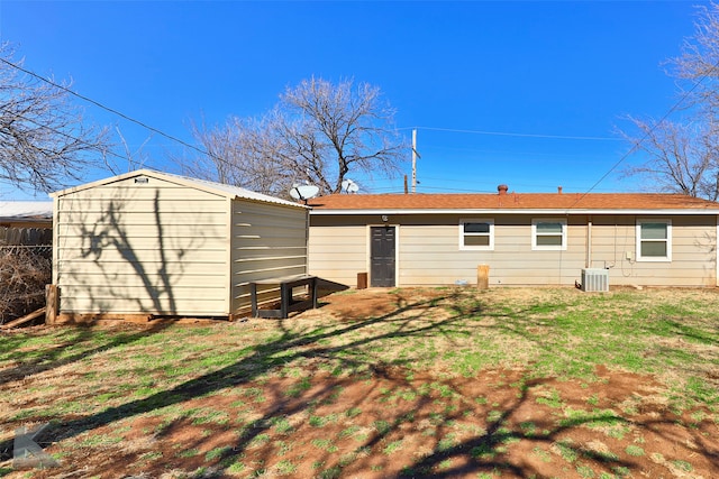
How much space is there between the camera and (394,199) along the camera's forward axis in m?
13.4

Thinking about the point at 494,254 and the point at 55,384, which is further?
the point at 494,254

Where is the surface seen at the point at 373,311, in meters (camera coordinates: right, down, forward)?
(0.30, 1.55, 8.05)

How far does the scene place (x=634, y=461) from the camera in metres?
2.54

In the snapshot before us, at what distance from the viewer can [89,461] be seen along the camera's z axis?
2572mm

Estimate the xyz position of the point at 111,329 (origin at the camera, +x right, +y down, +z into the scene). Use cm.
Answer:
(-441, 160, 666)

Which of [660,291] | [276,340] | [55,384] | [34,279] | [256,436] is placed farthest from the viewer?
[660,291]

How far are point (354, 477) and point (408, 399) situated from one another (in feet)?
4.20

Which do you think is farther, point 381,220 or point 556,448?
point 381,220

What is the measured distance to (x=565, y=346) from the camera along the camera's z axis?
5.31 m

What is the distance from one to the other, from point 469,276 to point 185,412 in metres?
9.79

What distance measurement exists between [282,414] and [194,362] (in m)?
2.05

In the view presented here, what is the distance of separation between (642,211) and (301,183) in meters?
16.5

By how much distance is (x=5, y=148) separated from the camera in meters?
9.04

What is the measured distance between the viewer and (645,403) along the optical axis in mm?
3438

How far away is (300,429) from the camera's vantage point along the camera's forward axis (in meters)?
3.03

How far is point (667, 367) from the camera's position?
4.37m

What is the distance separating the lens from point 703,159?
21.5 meters

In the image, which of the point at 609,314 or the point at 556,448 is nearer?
the point at 556,448

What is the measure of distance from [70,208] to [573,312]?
10.3 metres

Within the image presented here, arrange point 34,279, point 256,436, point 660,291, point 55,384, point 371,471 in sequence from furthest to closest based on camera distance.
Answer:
point 660,291 → point 34,279 → point 55,384 → point 256,436 → point 371,471

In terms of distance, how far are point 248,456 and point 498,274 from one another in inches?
409

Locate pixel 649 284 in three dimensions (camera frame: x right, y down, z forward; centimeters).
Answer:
(875, 135, 1128)
